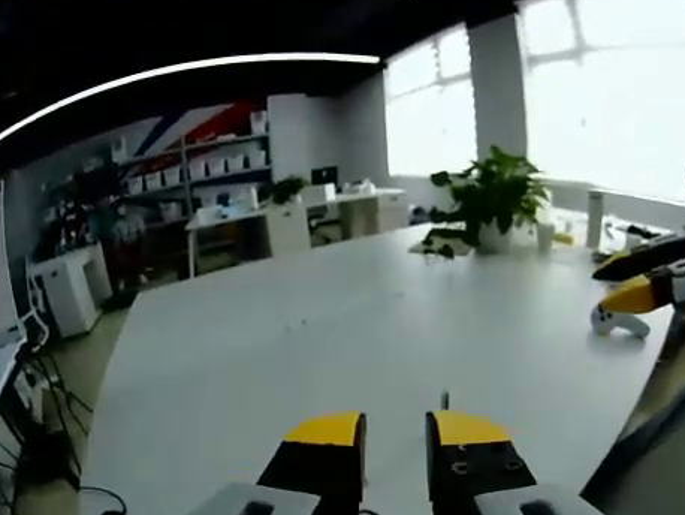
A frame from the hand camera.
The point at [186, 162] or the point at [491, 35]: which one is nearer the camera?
The point at [491, 35]
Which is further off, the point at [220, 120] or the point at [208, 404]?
The point at [220, 120]
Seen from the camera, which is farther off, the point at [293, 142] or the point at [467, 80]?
The point at [293, 142]
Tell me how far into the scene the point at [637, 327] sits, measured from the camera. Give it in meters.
0.38 m
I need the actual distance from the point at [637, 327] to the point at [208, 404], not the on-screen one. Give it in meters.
0.77 m
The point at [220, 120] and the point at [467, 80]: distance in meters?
4.34 m
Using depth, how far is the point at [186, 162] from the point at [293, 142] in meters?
2.02 m
